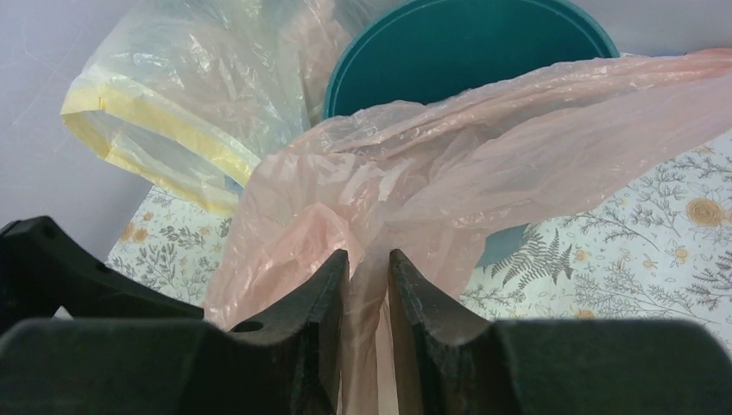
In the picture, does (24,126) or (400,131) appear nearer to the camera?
(400,131)

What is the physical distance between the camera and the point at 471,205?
0.18 meters

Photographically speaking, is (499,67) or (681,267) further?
(681,267)

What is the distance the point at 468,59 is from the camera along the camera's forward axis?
408mm

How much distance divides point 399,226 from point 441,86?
316 millimetres

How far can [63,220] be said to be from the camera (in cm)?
65.1

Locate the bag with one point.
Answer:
(449,164)

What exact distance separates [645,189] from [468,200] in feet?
1.54

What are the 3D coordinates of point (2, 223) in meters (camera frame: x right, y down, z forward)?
(-0.571, 0.018, 0.575)

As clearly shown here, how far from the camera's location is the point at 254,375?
1.73 inches

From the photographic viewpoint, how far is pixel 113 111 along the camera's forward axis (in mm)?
397

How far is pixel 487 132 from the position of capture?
22.7 centimetres

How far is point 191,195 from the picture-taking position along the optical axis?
650 millimetres

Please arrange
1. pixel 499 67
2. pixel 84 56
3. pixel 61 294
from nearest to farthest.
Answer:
pixel 61 294 < pixel 499 67 < pixel 84 56

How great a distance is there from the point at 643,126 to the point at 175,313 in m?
0.28

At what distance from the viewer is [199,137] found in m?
0.46

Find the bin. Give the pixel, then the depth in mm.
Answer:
(449, 52), 402 mm

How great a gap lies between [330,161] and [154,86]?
0.30 metres

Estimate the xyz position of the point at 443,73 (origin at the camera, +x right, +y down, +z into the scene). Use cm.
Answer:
(8.4, -15.7, 42.2)
